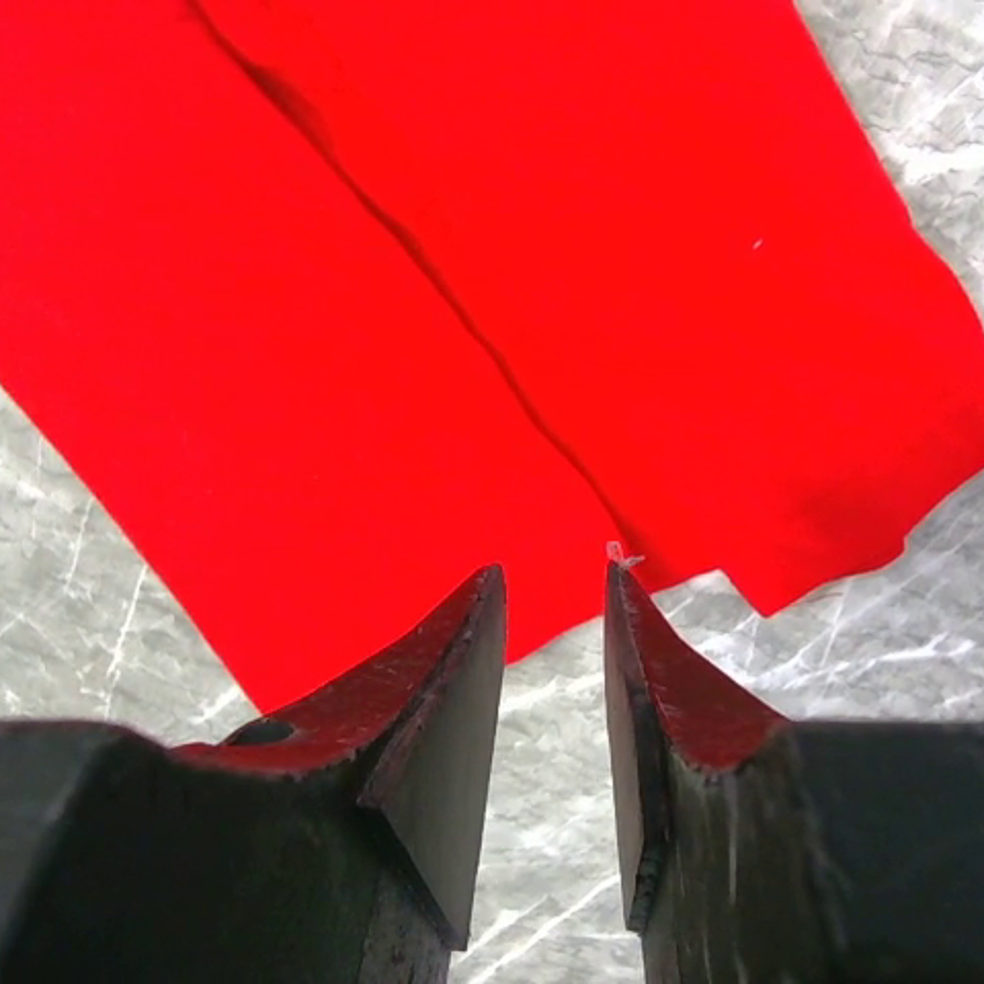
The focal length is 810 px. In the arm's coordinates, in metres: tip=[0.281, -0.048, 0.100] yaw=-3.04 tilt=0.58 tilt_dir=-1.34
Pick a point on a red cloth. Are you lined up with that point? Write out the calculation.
Red cloth: pixel (384, 298)
Going straight down, the gripper lands at: (591, 460)
Offset right in the image ≈ -0.058 m
Offset up in the image ≈ 0.046 m
Image right, in the arm's axes = (cos(yaw), sin(yaw)) = (cos(-3.04), sin(-3.04)) = (-0.995, -0.101)
Image up, in the arm's axes = (-sin(yaw), cos(yaw)) = (0.101, -0.995)
Move = offset right · image right + offset up · image up = -0.058 · (-0.995, -0.101) + 0.046 · (0.101, -0.995) = (0.062, -0.040) m
New position = tip + move = (0.281, -0.048) + (0.062, -0.040) = (0.343, -0.088) m
Length of the move = √(0.062² + (-0.040)²) = 0.074 m
Lined up (within 0.02 m)? 0.074 ≥ 0.02, so no
